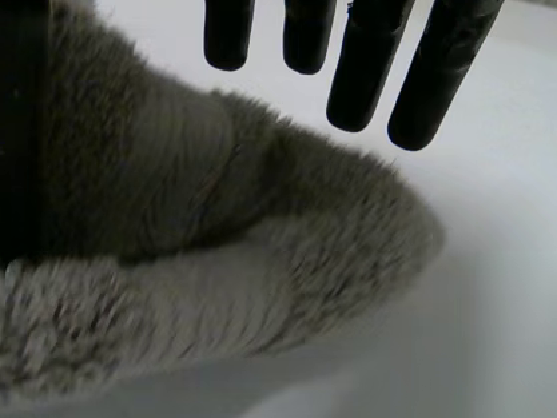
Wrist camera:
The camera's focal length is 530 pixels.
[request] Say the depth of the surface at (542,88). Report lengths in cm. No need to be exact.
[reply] 35
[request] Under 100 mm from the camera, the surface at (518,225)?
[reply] no
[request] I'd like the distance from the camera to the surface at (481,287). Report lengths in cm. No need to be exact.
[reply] 19
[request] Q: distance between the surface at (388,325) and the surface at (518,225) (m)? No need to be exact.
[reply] 0.09
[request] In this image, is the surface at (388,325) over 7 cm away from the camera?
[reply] yes
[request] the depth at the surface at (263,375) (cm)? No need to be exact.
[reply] 14
